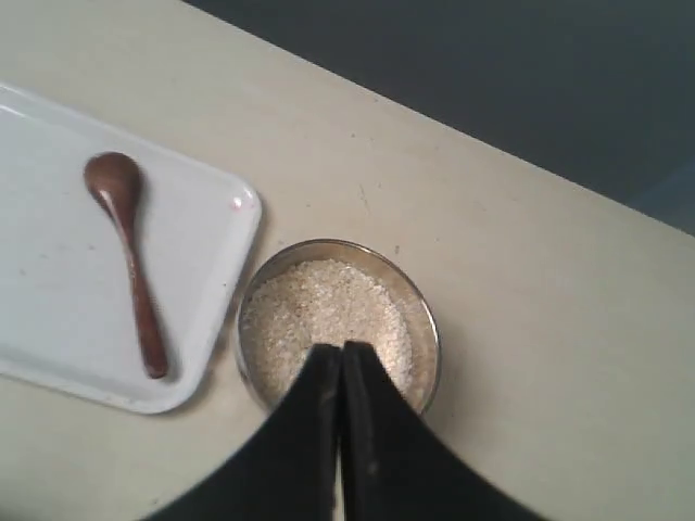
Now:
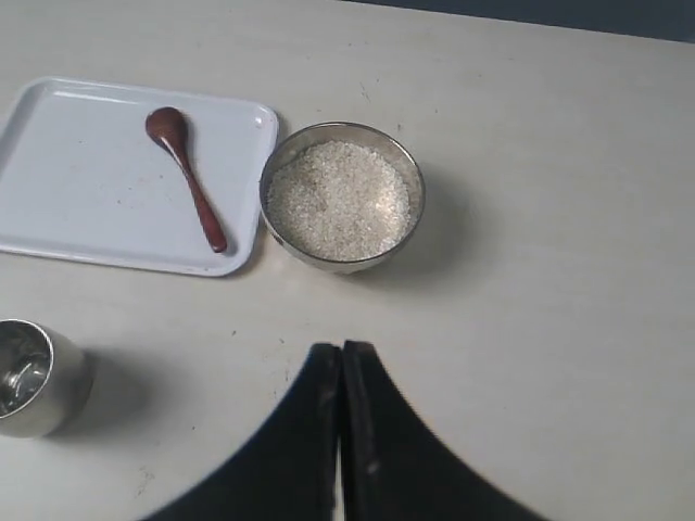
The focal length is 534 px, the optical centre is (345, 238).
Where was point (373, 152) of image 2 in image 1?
[377, 284]
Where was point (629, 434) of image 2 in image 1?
out of view
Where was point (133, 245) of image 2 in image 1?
[28, 344]
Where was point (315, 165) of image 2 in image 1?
[305, 285]
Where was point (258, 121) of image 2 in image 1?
[237, 202]
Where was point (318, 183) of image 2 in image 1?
[305, 309]
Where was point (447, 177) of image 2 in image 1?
[441, 322]
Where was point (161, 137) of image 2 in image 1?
[103, 192]
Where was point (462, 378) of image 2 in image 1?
out of view
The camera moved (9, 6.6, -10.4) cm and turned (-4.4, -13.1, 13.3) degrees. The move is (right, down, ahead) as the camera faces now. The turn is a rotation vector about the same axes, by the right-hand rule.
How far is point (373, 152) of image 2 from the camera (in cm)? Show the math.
Same point in image 1: (377, 284)
Lens distortion: small
Without the rotation = (377, 284) rotated by (4.4, 13.1, -13.3) degrees = (508, 221)
Parallax in x = 508 − 373 = 135 px
Pixels from centre = 508 − 345 = 163 px
Depth = (focal length × move right − pixels from centre × move ahead) ÷ parallax = (534 × 9 − 163 × (-10.4)) ÷ 135 = (4806 − (-1695.2)) ÷ 135 = 6501.2 ÷ 135 = 48.2 cm
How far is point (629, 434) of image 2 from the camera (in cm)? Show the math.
Same point in image 1: out of view, so can't triangulate
Depth ≈ 42.5 cm
